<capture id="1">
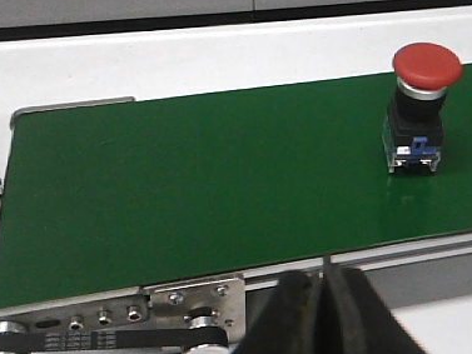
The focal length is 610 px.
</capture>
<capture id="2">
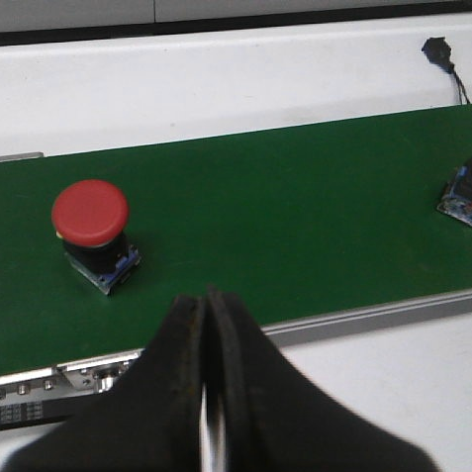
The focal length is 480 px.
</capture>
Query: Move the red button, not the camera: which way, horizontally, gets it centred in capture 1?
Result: left
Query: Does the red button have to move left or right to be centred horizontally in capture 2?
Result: right
